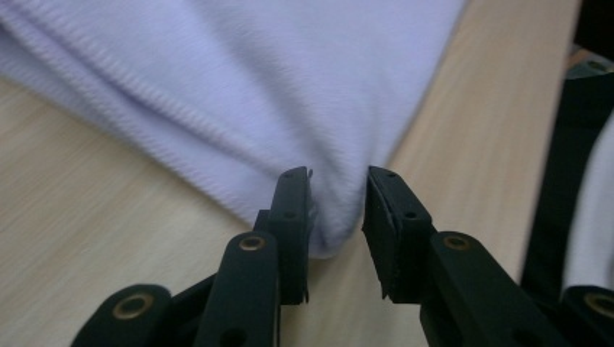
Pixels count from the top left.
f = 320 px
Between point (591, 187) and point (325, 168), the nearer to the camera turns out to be point (325, 168).
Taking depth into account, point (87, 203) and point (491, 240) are 176 millimetres apart.
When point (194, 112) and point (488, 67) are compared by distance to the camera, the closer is point (194, 112).
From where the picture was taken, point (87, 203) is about 115 millimetres away.
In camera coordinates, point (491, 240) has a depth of 152 millimetres.
